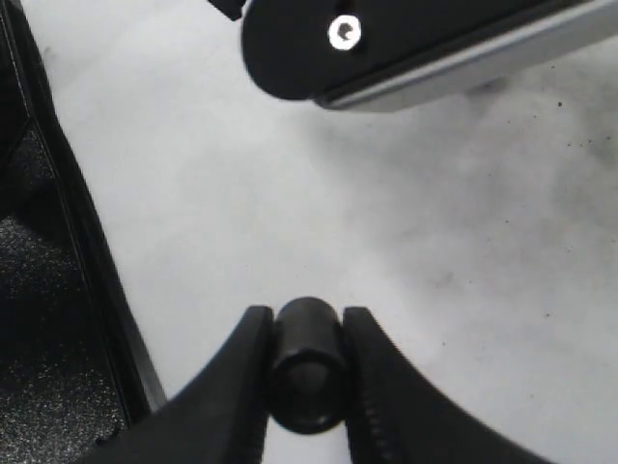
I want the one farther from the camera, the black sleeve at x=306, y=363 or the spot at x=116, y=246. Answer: It would be the spot at x=116, y=246.
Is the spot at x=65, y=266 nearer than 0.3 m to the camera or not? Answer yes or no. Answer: Yes.
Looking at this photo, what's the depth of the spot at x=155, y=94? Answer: Approximately 0.267 m.
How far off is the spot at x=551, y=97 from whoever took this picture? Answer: Estimated at 0.205 m.
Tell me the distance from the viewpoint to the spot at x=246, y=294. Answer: 0.206 m from the camera.
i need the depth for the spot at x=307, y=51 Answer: Looks like 0.087 m.
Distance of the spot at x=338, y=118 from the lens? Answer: I'd estimate 0.229 m.
